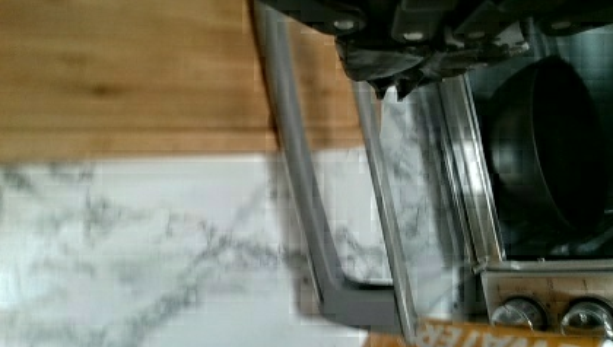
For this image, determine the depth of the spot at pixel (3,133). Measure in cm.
21.1 centimeters from the camera.
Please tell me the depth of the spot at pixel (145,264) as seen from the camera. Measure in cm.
Close to 25.9 centimeters.
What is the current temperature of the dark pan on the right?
The temperature of the pan cannot be determined from the photo.
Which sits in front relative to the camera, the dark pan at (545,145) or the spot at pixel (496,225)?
The spot at pixel (496,225) is the nearer one.
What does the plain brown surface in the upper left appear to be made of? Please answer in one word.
Wood
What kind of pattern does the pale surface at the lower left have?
White marble with grey veining
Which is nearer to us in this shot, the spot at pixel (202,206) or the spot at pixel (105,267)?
The spot at pixel (105,267) is closer to the camera.
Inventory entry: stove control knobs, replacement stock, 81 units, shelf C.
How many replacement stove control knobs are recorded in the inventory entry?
The inventory entry records 81 units of replacement stove control knobs.
